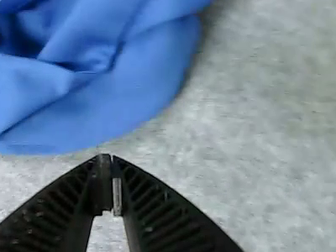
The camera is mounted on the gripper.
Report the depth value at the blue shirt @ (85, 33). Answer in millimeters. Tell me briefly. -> The blue shirt @ (85, 33) appears at a camera distance of 201 millimeters.
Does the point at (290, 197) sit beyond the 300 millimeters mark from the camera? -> No.
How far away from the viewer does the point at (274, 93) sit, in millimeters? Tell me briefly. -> Measured from the camera, the point at (274, 93) is 242 millimeters away.
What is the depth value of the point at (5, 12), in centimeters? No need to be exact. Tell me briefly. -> The point at (5, 12) appears at a camera distance of 21 centimeters.
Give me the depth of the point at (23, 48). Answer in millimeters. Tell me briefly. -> The range from the camera to the point at (23, 48) is 224 millimeters.
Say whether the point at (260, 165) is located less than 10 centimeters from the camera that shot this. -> No.
